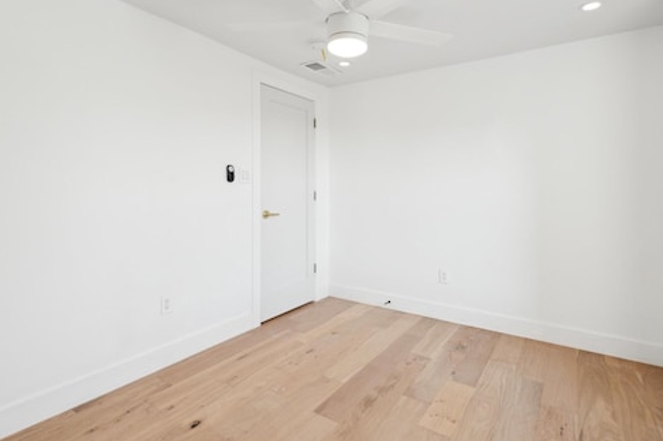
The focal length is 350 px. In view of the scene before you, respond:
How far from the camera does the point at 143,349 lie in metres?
2.53

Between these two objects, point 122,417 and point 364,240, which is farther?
point 364,240

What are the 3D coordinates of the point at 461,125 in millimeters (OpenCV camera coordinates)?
(1250, -928, 3292)

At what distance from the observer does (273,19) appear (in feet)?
7.74

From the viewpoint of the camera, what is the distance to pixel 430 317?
3.61m

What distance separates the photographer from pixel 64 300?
6.91ft

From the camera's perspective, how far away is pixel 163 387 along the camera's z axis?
2415 millimetres

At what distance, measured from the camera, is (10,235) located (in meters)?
1.88

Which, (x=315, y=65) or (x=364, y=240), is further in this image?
(x=364, y=240)

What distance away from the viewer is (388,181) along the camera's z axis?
380 cm

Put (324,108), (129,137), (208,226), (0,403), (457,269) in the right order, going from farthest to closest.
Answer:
(324,108)
(457,269)
(208,226)
(129,137)
(0,403)

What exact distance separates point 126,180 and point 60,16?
3.30ft

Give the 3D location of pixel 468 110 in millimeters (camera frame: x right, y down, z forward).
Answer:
(1302, -1050, 3239)

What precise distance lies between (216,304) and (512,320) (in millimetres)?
2554

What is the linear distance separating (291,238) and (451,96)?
2.16m

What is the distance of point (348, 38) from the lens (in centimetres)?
174

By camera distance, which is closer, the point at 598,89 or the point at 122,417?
the point at 122,417

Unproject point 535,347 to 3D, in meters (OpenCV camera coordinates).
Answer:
(1.67, 1.02, 2.97)

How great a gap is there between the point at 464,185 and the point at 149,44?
2.86 m

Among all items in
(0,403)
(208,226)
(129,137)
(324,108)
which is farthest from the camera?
(324,108)

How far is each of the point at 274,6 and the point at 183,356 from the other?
2584mm

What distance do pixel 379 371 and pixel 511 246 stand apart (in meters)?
1.59

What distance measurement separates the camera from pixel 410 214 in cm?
368
